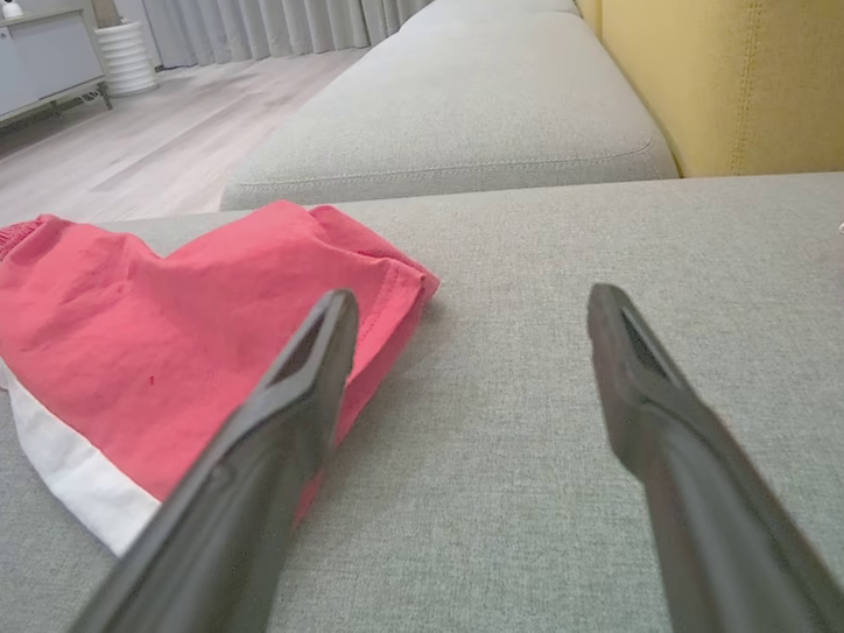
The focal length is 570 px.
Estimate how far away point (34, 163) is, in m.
2.217
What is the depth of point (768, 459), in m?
0.207
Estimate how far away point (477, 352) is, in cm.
27.2
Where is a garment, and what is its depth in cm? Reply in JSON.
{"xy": [124, 337], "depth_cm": 25.6}
